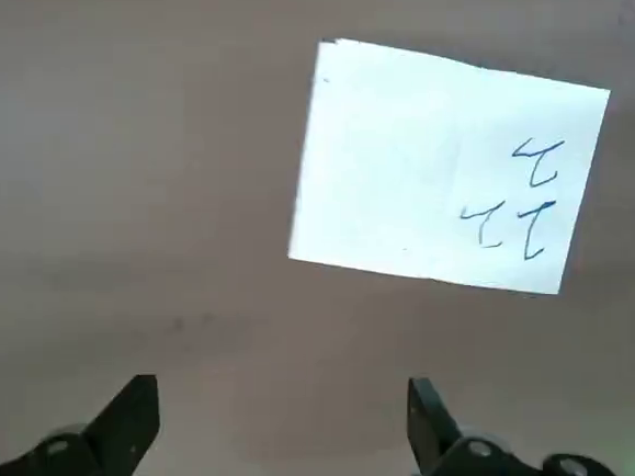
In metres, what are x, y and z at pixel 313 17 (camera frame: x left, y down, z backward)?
(0.004, -0.208, -0.402)

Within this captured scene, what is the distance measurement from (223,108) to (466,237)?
27.5cm

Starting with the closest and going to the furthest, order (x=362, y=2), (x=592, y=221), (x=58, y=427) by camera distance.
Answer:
(x=362, y=2) < (x=592, y=221) < (x=58, y=427)

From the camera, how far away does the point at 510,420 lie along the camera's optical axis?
47.8cm

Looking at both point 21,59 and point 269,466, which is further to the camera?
point 269,466

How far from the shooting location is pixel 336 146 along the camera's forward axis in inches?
16.43

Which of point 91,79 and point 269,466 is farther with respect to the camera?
point 269,466

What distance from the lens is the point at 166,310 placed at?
0.447 meters

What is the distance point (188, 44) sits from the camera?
1.323 ft

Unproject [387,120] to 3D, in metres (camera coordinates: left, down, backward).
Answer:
(-0.067, -0.114, -0.413)

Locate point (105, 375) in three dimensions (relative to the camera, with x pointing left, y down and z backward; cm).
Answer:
(23.4, 15.2, -45.9)

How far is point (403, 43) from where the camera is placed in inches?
16.05

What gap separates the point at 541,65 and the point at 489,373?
0.320 meters

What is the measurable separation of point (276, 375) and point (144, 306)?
0.161m

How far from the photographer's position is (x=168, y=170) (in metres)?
0.422

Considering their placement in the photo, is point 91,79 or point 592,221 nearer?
point 91,79

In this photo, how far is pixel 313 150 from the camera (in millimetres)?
418

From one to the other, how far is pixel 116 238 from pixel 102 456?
1.202ft

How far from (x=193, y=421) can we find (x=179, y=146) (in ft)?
0.992

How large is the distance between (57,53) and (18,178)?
13.0cm

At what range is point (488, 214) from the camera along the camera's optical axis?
43.2cm

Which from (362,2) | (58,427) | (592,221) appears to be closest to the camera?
(362,2)

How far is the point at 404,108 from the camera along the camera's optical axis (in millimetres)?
411
